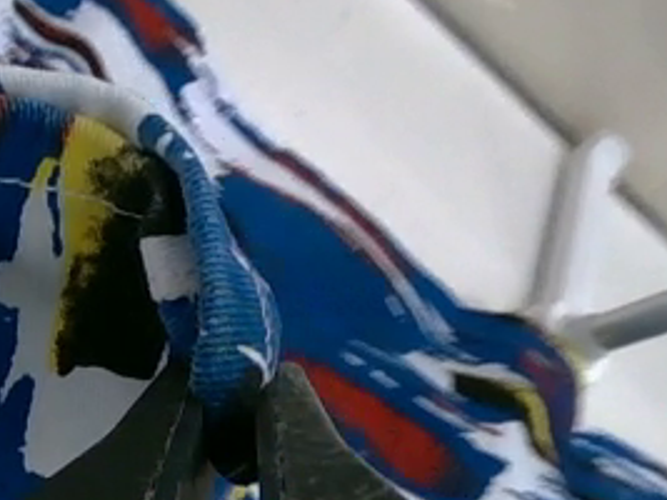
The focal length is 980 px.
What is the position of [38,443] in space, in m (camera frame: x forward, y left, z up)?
(0.172, 0.053, -0.035)

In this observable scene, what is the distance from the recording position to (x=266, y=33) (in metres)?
0.589

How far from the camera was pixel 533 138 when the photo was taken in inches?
27.89

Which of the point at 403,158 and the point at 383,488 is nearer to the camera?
the point at 383,488

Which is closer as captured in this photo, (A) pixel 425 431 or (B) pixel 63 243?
(B) pixel 63 243

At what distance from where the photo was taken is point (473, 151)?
66.3cm

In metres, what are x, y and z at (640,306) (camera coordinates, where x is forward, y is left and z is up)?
(0.573, -0.176, -0.033)

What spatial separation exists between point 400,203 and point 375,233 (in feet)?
0.112

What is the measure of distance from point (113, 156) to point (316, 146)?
1.390 feet

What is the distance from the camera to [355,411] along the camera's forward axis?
1.678ft

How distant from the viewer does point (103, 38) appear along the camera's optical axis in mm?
517

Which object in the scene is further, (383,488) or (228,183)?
(228,183)

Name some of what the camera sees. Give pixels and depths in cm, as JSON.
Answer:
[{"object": "blue hem", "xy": [216, 308], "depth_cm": 13.4}]

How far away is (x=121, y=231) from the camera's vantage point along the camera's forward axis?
0.523ft

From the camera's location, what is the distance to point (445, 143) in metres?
0.647

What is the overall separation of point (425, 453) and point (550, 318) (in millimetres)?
140

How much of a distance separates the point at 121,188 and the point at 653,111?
0.612 meters

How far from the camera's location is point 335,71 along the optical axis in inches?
24.13
